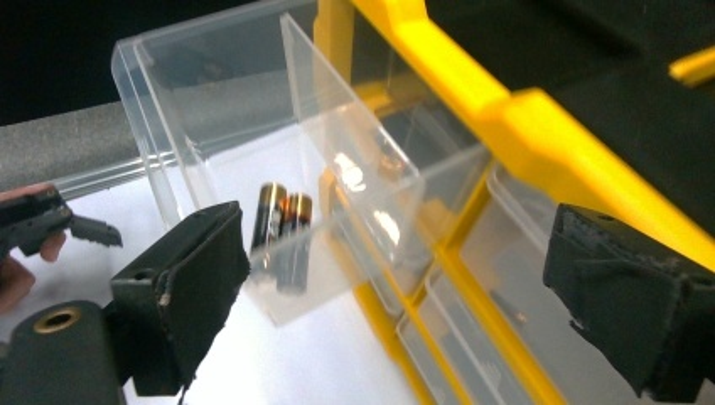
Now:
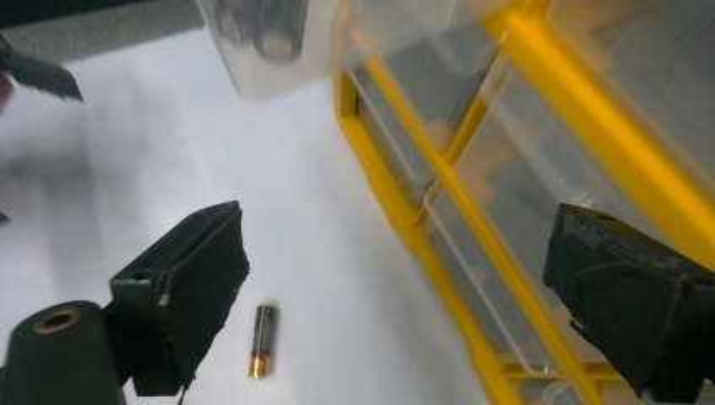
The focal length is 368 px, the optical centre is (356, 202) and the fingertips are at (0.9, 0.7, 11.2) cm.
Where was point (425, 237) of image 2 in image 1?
[402, 348]
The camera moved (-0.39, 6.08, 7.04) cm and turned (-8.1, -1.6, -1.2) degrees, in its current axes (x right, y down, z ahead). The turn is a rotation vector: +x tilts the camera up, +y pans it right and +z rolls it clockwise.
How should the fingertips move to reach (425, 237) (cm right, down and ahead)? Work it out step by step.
In image 1: (402, 348)
Lens distortion: small
Without the rotation = (402, 348) rotated by (8.1, 1.6, 1.2) degrees = (408, 292)
Parallax in y = 292 − 237 = 55 px
Pixels from centre = 292 − 202 = 90 px
Depth = (focal length × move down − pixels from centre × move ahead) ÷ parallax = (368 × 6.08 − 90 × 7.04) ÷ 55 = (2237.44 − 633.6) ÷ 55 = 1603.84 ÷ 55 = 29.2 cm
Right of the camera = (x − centre x) × depth ÷ focal length = (425 − 356) × 29.2 ÷ 368 = 5.5 cm
Down from the camera = (y − centre y) × depth ÷ focal length = (237 − 202) × 29.2 ÷ 368 = 2.8 cm
Offset = (right, down, depth) − fingertips = (5.5, 2.8, 29.2) − (0.9, 0.7, 11.2) = (4.6, 2.1, 18.0) cm
Between the fingers? no
